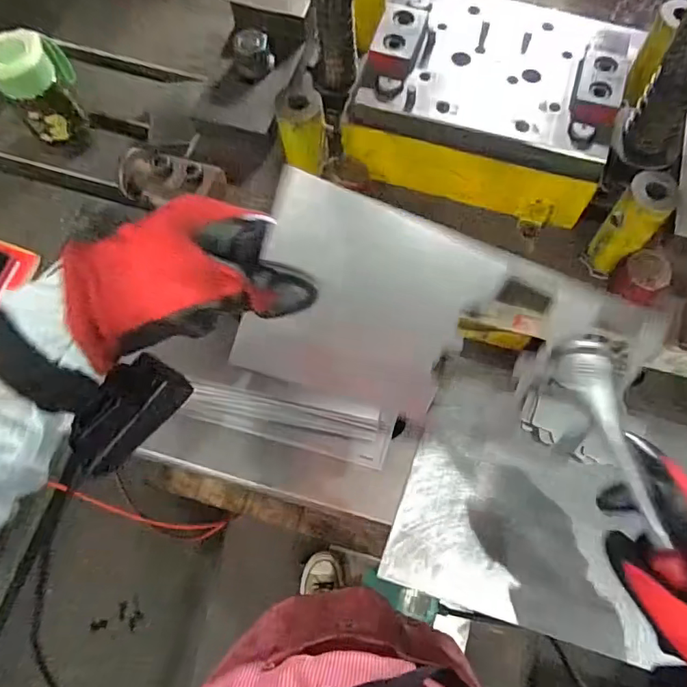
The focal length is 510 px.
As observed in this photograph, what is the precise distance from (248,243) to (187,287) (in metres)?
0.042

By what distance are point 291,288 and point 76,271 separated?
0.098 metres

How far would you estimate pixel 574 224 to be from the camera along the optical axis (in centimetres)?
48.9

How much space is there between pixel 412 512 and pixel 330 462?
0.102 m

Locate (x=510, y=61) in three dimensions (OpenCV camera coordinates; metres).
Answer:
(0.152, -0.250, 0.469)

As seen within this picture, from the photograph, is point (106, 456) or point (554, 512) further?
point (554, 512)

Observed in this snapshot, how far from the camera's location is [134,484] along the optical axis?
1493 millimetres

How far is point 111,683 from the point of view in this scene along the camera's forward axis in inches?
53.80

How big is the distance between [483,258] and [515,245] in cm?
23.0

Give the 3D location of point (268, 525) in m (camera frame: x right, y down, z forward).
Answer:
(-0.182, 0.460, 1.272)

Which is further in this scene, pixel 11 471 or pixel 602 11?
pixel 602 11

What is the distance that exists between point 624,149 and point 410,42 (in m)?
0.218

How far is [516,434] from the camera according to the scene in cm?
54.0

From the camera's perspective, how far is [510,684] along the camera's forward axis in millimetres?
1077

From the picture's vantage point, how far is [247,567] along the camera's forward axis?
4.162 feet

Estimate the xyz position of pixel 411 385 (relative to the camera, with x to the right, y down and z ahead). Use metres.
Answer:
(0.077, 0.049, 0.556)

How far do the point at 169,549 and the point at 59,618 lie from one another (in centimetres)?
30.4

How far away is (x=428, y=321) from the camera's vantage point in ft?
1.016

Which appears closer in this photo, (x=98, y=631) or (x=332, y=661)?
(x=332, y=661)

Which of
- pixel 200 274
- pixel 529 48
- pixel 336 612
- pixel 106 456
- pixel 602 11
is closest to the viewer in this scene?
pixel 200 274

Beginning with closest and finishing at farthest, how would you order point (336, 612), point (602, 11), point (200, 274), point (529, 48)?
point (200, 274), point (529, 48), point (336, 612), point (602, 11)

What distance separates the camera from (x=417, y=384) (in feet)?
1.826

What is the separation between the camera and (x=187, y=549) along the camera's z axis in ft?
5.104
